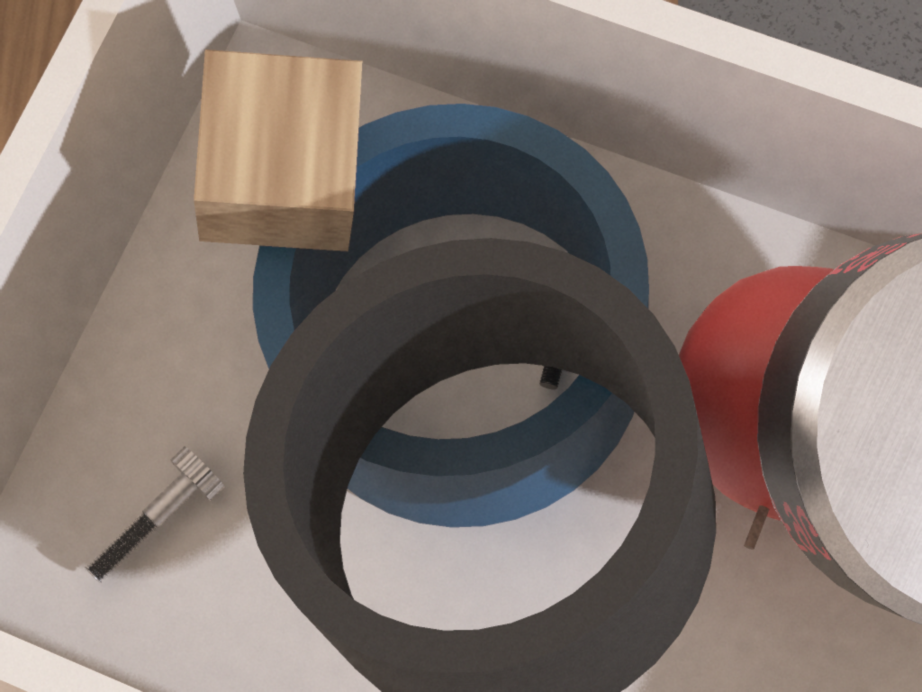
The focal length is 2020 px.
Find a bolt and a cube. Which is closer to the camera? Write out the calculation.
Bolt: pixel (160, 508), depth ≈ 50.2 cm
Cube: pixel (277, 150), depth ≈ 45.0 cm
Compare the depths: 45.0 < 50.2
Answer: cube
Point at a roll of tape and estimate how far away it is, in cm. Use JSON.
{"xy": [487, 181], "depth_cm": 51.1}
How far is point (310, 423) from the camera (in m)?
0.428
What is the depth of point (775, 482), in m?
0.430
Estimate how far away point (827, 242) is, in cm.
52.3
